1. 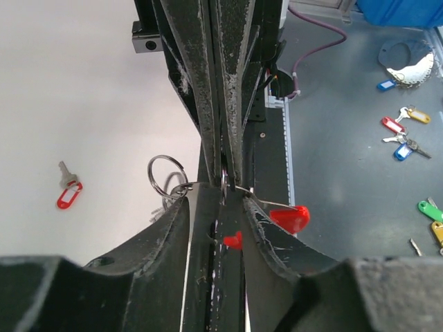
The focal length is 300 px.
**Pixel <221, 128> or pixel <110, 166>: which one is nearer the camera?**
Pixel <221, 128>

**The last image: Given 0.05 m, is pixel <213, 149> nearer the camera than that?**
No

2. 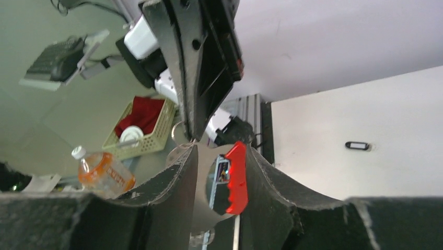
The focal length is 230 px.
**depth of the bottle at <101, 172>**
0.585 m

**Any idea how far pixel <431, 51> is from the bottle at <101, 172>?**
0.984 m

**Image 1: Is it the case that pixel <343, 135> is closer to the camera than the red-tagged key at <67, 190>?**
No

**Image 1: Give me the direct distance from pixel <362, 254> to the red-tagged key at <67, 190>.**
0.469 m

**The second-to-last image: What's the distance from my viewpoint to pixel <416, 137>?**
0.592 m

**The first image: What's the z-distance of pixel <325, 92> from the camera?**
0.620 m

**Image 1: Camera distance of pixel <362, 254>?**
0.464 m

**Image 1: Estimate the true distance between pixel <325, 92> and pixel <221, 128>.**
0.566 m

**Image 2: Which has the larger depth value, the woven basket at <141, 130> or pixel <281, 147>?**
The woven basket at <141, 130>

